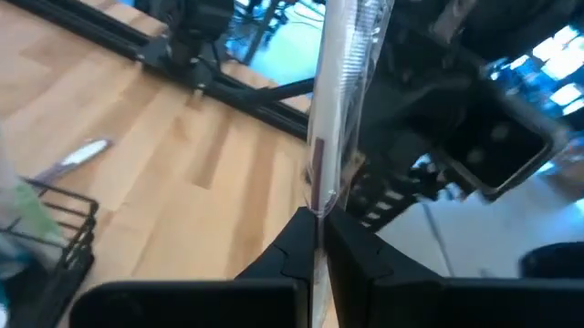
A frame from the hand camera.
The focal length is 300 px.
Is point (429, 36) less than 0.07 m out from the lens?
nope
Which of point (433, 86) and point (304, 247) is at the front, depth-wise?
point (304, 247)
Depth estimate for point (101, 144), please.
~0.363 m
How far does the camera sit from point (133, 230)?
~0.320 m
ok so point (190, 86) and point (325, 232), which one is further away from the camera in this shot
point (190, 86)
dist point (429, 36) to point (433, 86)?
~0.024 m
